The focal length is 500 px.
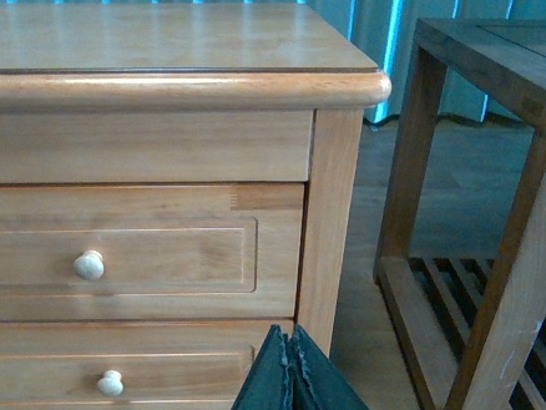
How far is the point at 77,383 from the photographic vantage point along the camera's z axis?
1.643 feet

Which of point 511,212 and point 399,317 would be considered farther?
point 399,317

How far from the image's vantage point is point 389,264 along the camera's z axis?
0.899 meters

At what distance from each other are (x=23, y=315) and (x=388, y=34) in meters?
1.337

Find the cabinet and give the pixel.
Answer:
(104, 39)

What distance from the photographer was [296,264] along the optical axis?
17.73 inches

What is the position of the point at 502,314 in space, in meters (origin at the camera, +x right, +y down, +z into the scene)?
(0.220, 0.106, 0.489)

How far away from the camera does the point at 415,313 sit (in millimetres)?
793

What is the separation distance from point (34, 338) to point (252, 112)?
1.018 feet

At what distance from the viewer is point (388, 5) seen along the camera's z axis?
4.787ft

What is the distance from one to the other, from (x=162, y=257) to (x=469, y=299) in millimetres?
582

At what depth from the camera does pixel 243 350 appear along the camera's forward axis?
0.498 meters

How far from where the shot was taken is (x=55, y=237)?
41.3cm

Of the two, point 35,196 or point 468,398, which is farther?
point 468,398

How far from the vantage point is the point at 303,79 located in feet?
1.185

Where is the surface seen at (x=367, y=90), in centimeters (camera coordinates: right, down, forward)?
(6.7, -8.2, 36.7)

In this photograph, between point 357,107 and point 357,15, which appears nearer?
point 357,107

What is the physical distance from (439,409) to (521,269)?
0.259m
